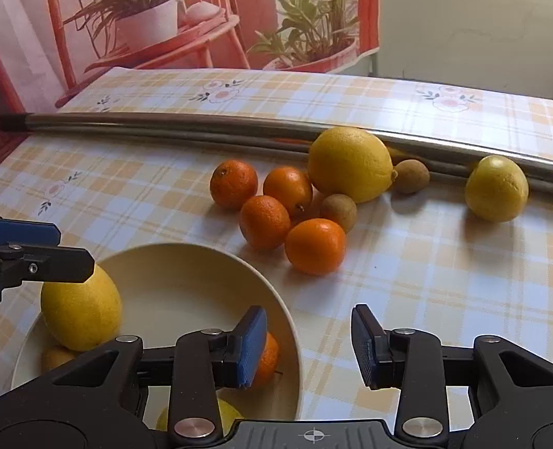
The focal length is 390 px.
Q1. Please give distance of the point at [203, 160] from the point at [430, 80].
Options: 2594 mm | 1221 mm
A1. 1221 mm

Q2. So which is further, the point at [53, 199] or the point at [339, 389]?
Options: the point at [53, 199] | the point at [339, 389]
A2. the point at [53, 199]

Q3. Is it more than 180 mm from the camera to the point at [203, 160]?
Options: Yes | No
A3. Yes

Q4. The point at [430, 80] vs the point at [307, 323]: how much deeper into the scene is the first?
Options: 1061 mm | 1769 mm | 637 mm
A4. 1061 mm

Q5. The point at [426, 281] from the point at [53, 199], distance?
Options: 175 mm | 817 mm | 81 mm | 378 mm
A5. 378 mm

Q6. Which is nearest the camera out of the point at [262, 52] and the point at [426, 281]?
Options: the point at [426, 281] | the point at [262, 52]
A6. the point at [426, 281]

